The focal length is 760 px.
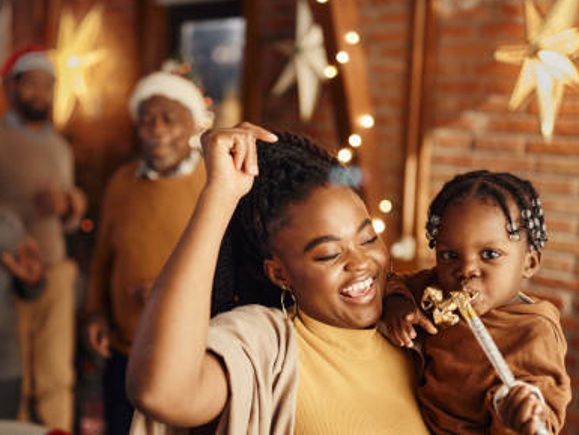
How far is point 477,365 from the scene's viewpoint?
1170 mm

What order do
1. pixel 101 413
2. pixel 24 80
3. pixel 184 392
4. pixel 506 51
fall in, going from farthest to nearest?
pixel 101 413 → pixel 24 80 → pixel 506 51 → pixel 184 392

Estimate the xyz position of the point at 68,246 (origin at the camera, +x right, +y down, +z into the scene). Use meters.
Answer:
(-1.43, 0.18, 4.89)

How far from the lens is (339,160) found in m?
1.32

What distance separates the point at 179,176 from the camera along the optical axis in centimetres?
275

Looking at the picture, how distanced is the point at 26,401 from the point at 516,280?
10.4 feet

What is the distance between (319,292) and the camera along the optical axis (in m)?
1.15

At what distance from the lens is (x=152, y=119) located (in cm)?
278

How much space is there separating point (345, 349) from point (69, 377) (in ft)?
9.50

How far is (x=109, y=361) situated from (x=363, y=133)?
1.39 metres

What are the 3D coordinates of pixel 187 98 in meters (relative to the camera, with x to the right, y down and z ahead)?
(-0.38, -0.44, 2.86)

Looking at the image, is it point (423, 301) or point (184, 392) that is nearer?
point (184, 392)

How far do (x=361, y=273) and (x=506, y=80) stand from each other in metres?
2.30

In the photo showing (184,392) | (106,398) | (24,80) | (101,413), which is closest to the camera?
(184,392)

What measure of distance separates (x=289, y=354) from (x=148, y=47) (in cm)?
410

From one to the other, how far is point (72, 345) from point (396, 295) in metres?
3.31

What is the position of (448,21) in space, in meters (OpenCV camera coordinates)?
(0.70, -0.85, 3.37)

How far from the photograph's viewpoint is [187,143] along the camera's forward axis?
9.22 ft

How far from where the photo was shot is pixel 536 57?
6.93ft

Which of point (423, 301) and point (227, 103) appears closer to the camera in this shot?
point (423, 301)

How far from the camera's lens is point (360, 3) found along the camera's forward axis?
371cm

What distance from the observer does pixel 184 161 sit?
2785mm
